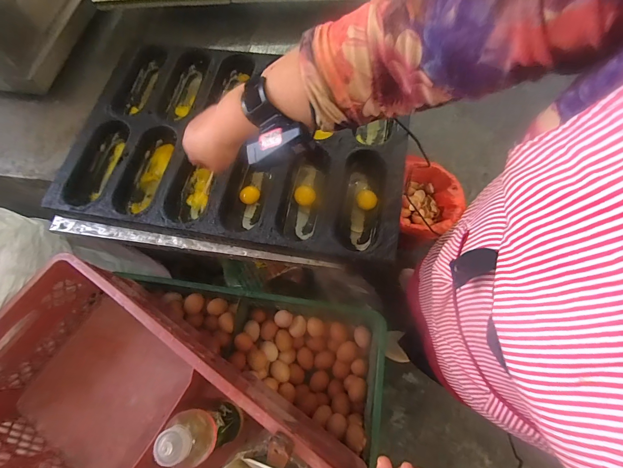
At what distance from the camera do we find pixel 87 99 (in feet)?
2.333

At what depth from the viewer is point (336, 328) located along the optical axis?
77.2cm

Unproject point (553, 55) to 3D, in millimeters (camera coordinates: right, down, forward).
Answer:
(148, -109, 193)

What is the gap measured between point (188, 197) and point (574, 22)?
1.785 feet

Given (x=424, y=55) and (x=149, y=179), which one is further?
(x=149, y=179)

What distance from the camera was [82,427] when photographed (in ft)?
2.005

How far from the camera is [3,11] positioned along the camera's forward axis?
0.626 metres

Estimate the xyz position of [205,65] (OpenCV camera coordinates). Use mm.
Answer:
(-227, -359, 676)

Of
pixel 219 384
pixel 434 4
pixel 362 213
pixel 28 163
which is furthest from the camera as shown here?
pixel 28 163

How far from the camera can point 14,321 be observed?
21.90 inches

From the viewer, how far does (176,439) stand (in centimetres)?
39.9

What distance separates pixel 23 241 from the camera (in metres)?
0.580

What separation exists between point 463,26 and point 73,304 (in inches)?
30.65

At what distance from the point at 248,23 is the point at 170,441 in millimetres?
829

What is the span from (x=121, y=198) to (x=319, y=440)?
1.751ft

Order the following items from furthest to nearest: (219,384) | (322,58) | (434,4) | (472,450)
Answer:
(472,450), (219,384), (322,58), (434,4)

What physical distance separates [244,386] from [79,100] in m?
0.717

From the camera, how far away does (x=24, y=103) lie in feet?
2.399

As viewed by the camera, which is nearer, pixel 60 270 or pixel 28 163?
pixel 60 270

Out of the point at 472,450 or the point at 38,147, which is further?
the point at 472,450

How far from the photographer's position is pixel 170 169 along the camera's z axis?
0.558 m

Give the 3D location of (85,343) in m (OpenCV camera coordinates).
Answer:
(-0.468, 0.227, 0.655)

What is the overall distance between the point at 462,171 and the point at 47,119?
53.74 inches
